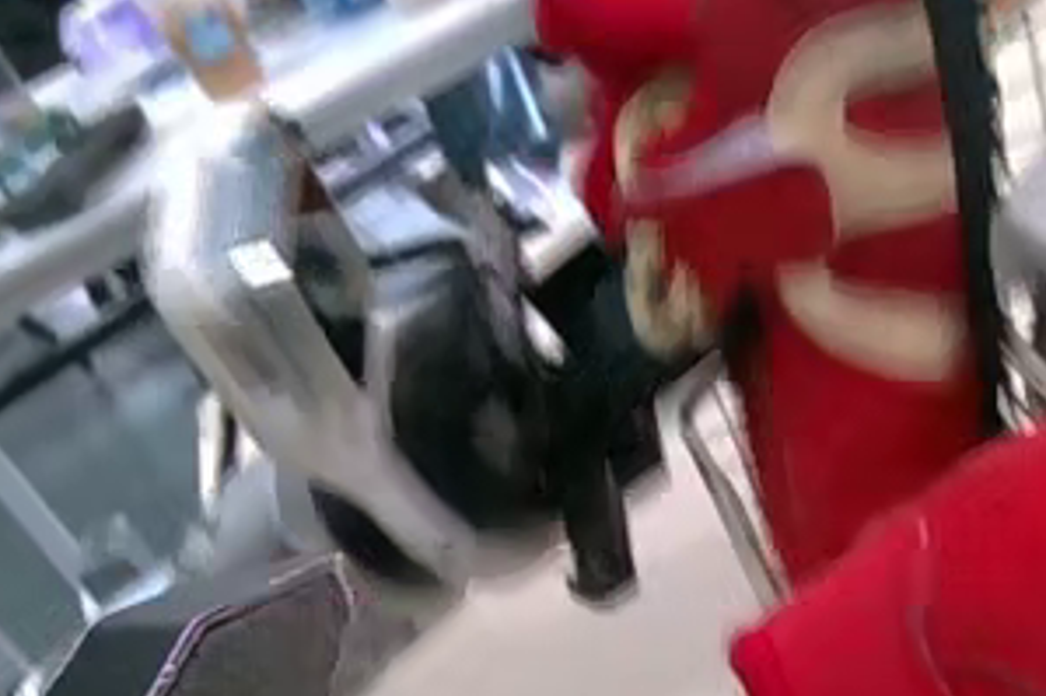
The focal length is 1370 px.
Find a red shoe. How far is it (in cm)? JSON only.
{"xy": [767, 8], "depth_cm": 21.2}
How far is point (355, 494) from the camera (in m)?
0.28
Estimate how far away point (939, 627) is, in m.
0.13
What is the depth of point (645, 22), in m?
0.21
